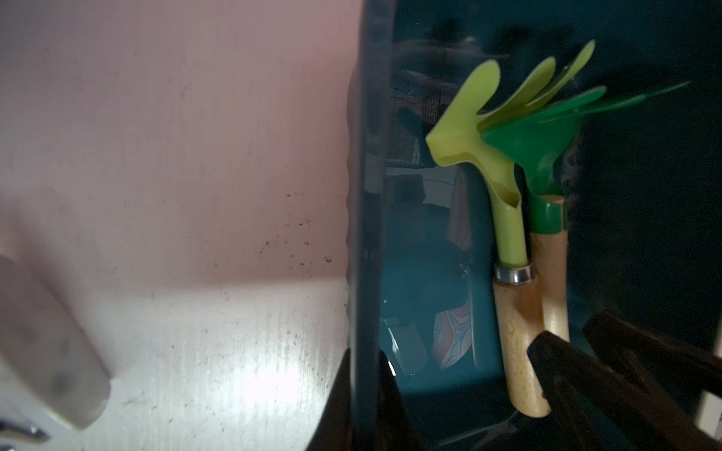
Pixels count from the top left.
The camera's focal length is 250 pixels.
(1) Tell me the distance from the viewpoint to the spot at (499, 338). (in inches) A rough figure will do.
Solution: The spot at (499, 338) sits 6 inches from the camera.
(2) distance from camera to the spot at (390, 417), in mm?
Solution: From where the picture was taken, the spot at (390, 417) is about 63 millimeters away.
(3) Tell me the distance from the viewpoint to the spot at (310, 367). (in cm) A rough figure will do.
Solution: The z-distance from the camera to the spot at (310, 367) is 12 centimeters.
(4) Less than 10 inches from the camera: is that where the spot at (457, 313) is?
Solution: Yes
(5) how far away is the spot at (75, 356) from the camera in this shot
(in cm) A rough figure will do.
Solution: In this image, the depth of the spot at (75, 356) is roughly 8 centimeters.
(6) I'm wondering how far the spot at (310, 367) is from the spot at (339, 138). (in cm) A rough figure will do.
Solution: As the crow flies, the spot at (339, 138) to the spot at (310, 367) is 10 centimeters.
